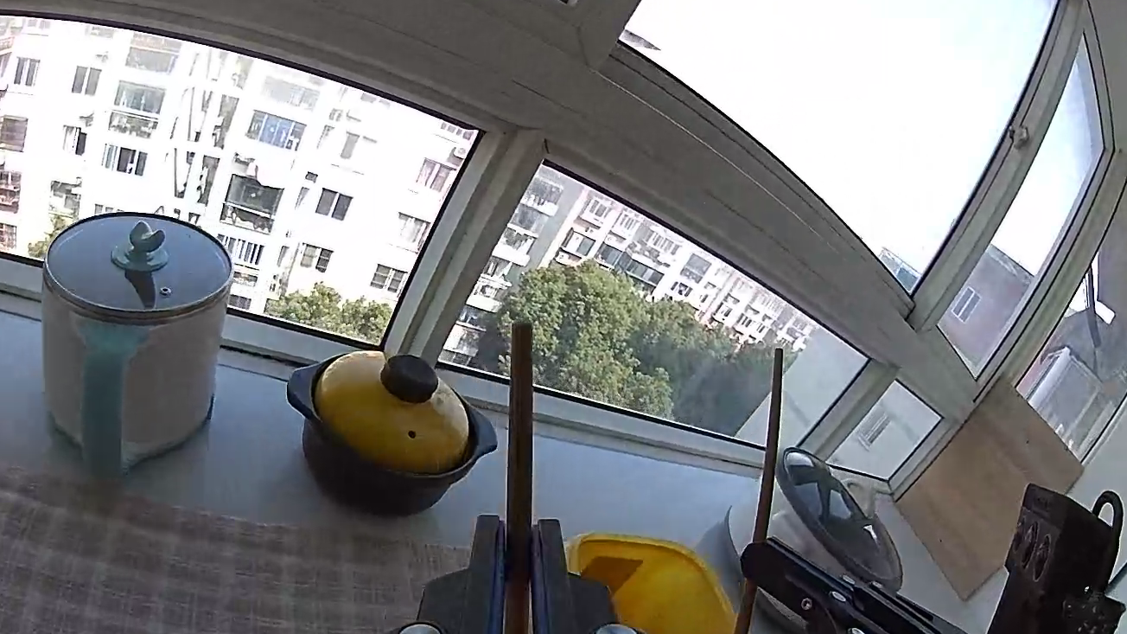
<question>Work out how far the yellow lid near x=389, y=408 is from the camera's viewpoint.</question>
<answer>The depth is 436 mm.</answer>
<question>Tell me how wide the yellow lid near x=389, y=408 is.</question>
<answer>About 96 mm, judging by the image.</answer>
